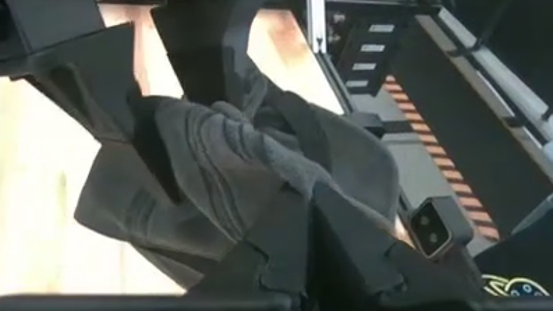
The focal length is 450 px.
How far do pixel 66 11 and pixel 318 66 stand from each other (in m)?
0.518

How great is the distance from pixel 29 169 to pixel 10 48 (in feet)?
1.096

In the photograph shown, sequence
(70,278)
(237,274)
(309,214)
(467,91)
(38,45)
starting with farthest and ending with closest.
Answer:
(467,91) → (70,278) → (38,45) → (309,214) → (237,274)

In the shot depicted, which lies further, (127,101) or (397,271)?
(127,101)

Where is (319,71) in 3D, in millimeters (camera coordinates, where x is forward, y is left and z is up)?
(614, -59, 115)

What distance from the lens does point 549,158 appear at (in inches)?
32.32

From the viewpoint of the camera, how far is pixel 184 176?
14.8 centimetres

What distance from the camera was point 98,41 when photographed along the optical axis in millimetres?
130

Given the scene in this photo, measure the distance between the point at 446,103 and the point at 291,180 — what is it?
2.136 metres

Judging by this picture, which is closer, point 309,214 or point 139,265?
point 309,214

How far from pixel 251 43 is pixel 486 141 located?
5.366 feet

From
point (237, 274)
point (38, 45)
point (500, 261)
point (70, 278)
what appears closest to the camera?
point (237, 274)

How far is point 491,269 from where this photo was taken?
856 mm

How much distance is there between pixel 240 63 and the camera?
0.178m

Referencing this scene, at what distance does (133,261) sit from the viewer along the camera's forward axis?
0.380 meters

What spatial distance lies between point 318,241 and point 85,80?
0.088m

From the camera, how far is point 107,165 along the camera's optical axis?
0.526 ft

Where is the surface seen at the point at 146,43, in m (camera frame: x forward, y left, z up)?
(0.574, 0.169, 0.145)

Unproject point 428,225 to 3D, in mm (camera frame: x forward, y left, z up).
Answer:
(431, -142, -65)

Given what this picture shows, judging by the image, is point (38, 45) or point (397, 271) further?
point (38, 45)

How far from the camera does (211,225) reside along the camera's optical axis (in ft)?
0.516

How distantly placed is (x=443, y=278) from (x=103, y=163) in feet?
0.424

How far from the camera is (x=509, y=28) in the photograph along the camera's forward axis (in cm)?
225.3
